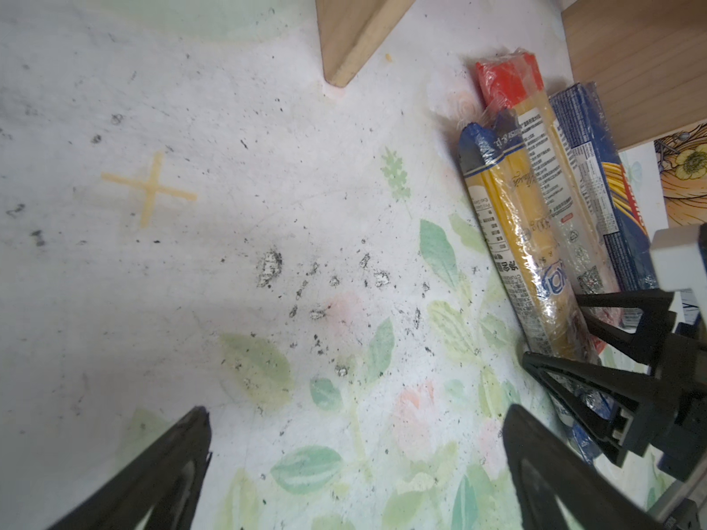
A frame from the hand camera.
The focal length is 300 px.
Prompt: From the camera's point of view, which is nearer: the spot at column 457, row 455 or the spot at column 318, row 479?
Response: spot at column 318, row 479

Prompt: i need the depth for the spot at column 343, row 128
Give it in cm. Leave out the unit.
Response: 18

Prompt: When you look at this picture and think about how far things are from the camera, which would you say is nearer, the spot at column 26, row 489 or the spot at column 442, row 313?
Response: spot at column 26, row 489

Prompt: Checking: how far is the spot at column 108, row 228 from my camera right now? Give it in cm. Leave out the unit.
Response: 12

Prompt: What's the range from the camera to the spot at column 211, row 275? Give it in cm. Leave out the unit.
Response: 14

